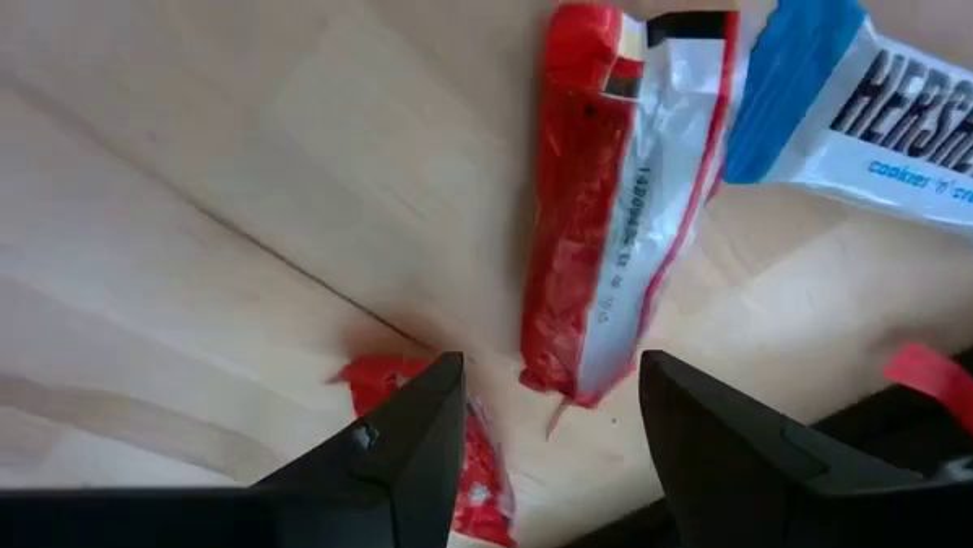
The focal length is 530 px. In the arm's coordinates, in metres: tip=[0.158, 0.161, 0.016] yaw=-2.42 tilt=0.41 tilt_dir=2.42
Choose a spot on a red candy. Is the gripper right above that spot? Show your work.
Red candy: at (605, 228)
Spot straight below the gripper: (564, 352)
Error right in the image ~ 0.005 m
Error up in the image ~ 0.030 m
Image right, in the arm's axes = (cos(yaw), sin(yaw)) = (cos(-2.42), sin(-2.42)) = (-0.751, -0.661)
Image up, in the arm's axes = (-sin(yaw), cos(yaw)) = (0.661, -0.751)
Move = error right * image right + error up * image up = 0.005 * (-0.751, -0.661) + 0.030 * (0.661, -0.751) = (0.016, -0.026) m
Goal = tip + move = (0.158, 0.161) + (0.016, -0.026) = (0.174, 0.135) m
Length of the move = sqrt(0.016**2 + (-0.026)**2) = 0.031 m
Lined up (within 0.02 m)? 0.031 >= 0.02, so no
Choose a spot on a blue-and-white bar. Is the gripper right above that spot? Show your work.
Blue-and-white bar: at (886, 113)
Spot straight below the gripper: (564, 352)
Error right in the image ~ 0.056 m
Error up in the image ~ 0.048 m
Image right, in the arm's axes = (cos(yaw), sin(yaw)) = (cos(-2.42), sin(-2.42)) = (-0.751, -0.661)
Image up, in the arm's axes = (-sin(yaw), cos(yaw)) = (0.661, -0.751)
Move = error right * image right + error up * image up = 0.056 * (-0.751, -0.661) + 0.048 * (0.661, -0.751) = (-0.010, -0.073) m
Goal = tip + move = (0.158, 0.161) + (-0.010, -0.073) = (0.148, 0.088) m
Length of the move = sqrt((-0.010)**2 + (-0.073)**2) = 0.074 m
Lined up (within 0.02 m)? 0.074 >= 0.02, so no
